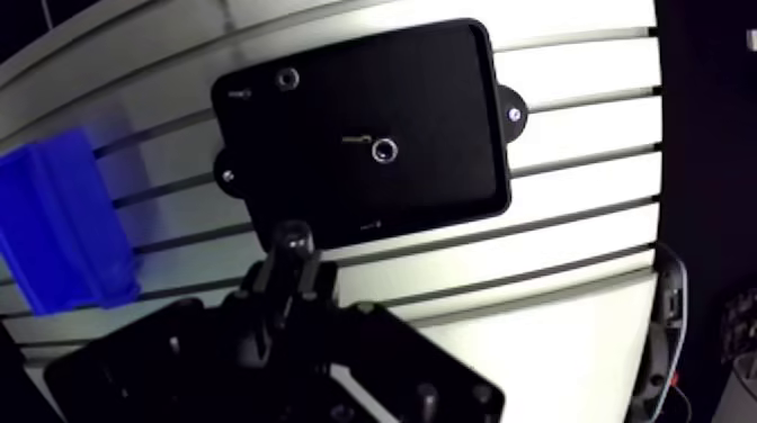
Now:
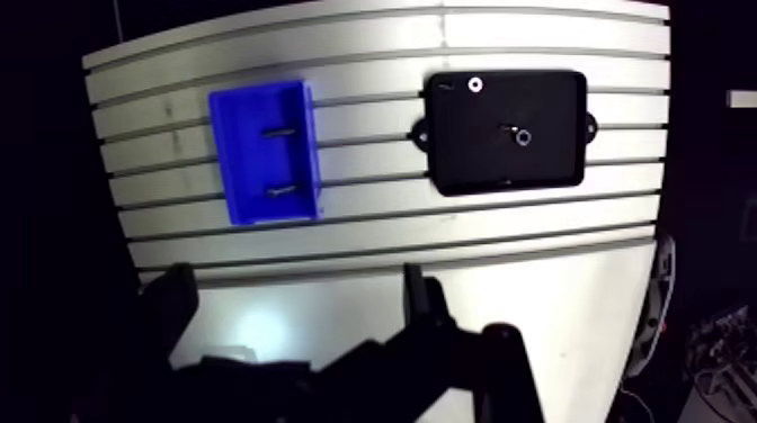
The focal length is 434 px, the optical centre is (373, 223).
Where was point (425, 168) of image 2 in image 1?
[247, 218]
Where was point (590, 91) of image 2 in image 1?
[505, 49]
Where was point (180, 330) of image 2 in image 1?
moved
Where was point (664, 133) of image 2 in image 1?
[656, 102]
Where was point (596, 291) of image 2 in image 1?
[565, 354]
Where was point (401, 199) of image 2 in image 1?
[229, 263]
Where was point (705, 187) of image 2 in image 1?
[733, 148]
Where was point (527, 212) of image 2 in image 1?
[427, 260]
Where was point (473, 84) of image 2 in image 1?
[285, 79]
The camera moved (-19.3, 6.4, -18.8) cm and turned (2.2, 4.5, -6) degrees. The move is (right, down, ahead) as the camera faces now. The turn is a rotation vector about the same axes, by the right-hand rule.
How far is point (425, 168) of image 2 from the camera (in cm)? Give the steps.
In image 1: (247, 218)
Lens distortion: small
With the camera's turn undone = (247, 218) rotated by (-2.2, -4.5, 6) degrees = (210, 219)
Shift in x = 210 - 425 = -215 px
Pixels from centre = 210 - 373 = -163 px
Depth = (focal length × move right - pixels from centre × move ahead) / shift = (434 × (-19.3) - (-163) × (-18.8)) / (-215) = (-8376.2 - 3064.4) / (-215) = -11440.6 / (-215) = 53.2 cm
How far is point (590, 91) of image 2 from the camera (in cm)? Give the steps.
In image 1: (505, 49)
Lens distortion: too large to triangulate
Depth ≈ 49.0 cm
